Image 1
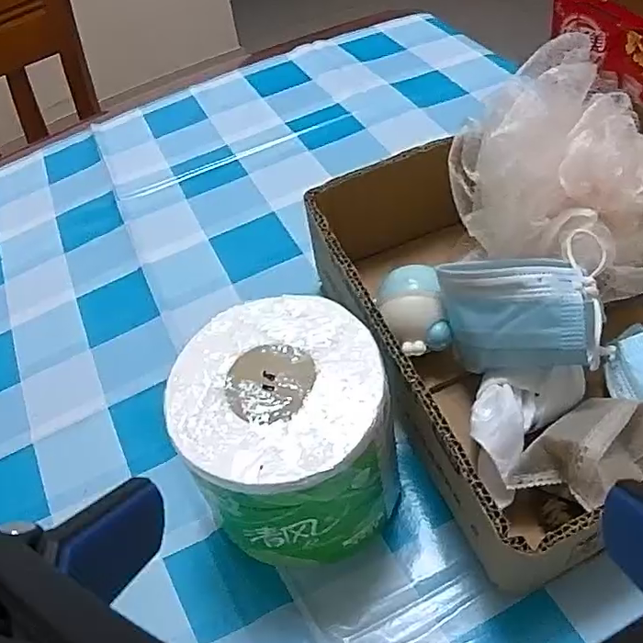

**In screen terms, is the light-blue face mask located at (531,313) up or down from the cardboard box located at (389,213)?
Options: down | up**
down

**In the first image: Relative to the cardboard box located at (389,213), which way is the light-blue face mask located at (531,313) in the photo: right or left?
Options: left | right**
right

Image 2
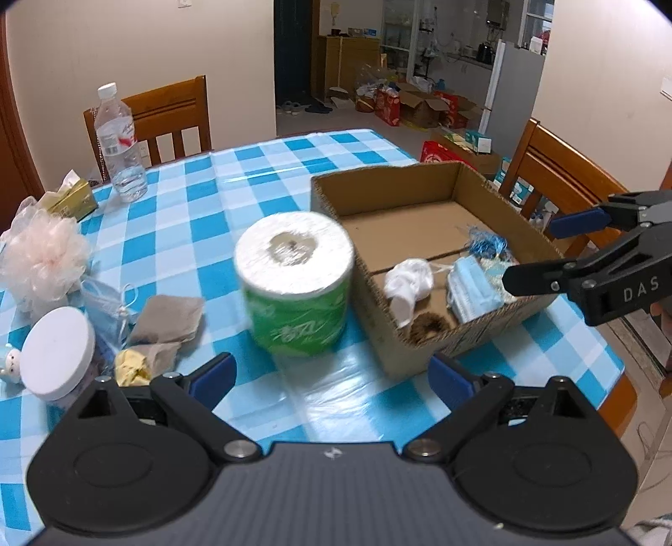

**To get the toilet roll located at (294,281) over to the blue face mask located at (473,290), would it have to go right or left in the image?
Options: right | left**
right

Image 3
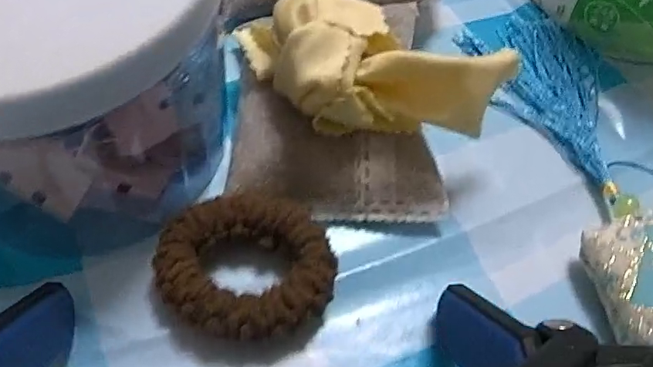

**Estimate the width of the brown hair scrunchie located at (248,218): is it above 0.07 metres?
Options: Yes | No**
No

